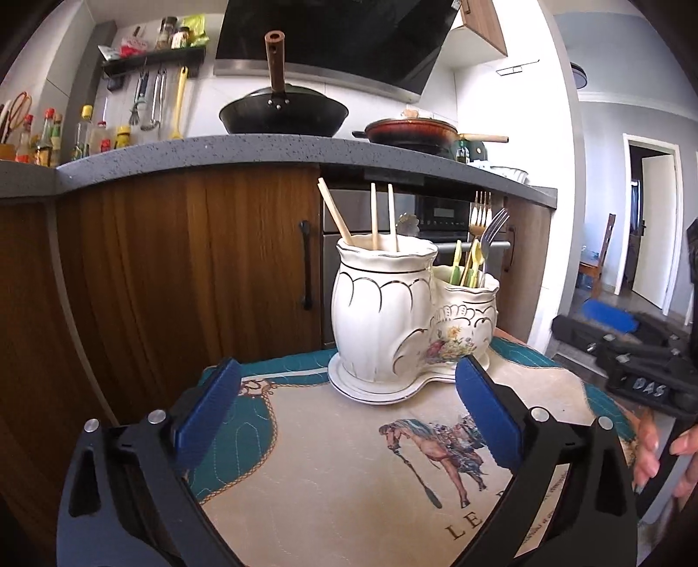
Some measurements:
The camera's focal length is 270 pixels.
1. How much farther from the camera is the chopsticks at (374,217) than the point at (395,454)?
6.9 cm
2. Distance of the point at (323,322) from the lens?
49.8 cm
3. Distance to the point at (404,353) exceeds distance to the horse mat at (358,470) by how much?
4.0 cm
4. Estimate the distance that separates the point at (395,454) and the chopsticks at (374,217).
21.5 cm
